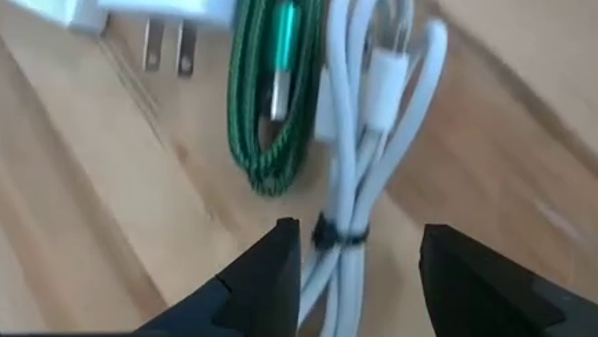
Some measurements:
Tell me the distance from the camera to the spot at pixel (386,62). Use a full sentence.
From where the picture was taken, the spot at pixel (386,62) is about 0.101 m away.

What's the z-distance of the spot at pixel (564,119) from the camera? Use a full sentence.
The spot at pixel (564,119) sits 0.099 m from the camera.

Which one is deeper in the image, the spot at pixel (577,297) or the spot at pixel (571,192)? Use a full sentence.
Of the spot at pixel (571,192) and the spot at pixel (577,297), the one sitting further away is the spot at pixel (571,192).

